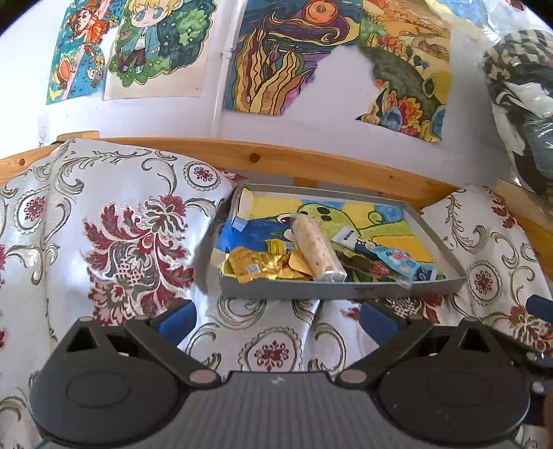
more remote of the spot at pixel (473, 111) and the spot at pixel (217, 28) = the spot at pixel (473, 111)
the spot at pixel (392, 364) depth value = 0.06 meters
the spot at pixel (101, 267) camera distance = 0.23 meters
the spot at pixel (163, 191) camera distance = 0.32 meters
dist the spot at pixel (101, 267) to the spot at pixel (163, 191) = 0.14 meters
